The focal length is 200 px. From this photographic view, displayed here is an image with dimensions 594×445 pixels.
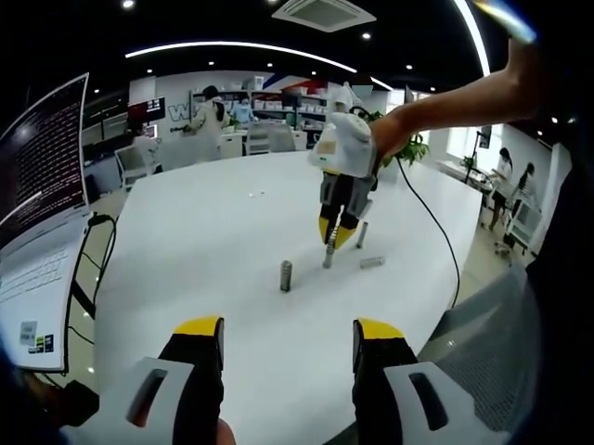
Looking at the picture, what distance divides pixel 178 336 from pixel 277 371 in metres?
0.17

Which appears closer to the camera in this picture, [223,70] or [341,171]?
[341,171]

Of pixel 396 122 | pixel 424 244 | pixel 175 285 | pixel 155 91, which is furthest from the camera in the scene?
pixel 155 91

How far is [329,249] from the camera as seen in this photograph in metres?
0.33

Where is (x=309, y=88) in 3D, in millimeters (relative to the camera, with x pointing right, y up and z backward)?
(556, 4499, -4957)

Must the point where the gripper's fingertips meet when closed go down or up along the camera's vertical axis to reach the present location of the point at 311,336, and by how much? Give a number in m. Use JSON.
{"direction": "down", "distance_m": 0.082}

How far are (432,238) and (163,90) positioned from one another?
251.80 inches

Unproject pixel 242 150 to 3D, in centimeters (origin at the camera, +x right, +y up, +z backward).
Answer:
(-77.8, 128.1, -285.2)

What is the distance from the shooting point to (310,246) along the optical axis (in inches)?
15.89

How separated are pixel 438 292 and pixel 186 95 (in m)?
6.25

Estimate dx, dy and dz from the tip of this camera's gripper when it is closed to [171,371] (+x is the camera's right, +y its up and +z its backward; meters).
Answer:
(-0.048, 0.007, 0.068)

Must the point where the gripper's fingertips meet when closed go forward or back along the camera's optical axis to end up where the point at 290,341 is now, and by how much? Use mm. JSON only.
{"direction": "forward", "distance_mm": 112}

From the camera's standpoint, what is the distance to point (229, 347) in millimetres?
212

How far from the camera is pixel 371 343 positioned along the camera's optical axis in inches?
3.02

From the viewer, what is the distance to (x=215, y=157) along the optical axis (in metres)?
1.29

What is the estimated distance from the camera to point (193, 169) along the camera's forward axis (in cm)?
90.6

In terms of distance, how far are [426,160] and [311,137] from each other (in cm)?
309.6

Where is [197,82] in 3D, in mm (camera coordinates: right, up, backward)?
(-2649, 4193, -3821)

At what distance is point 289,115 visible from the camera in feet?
12.79

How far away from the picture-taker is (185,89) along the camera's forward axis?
3795mm

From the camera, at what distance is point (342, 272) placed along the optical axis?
34.2cm

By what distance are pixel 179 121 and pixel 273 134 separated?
12.221 feet

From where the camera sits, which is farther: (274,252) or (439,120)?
(274,252)

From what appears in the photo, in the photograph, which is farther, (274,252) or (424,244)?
(424,244)

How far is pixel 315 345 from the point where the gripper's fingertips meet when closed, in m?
0.14

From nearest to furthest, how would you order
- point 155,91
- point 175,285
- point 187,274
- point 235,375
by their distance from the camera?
point 235,375, point 175,285, point 187,274, point 155,91

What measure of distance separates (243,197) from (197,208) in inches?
5.92
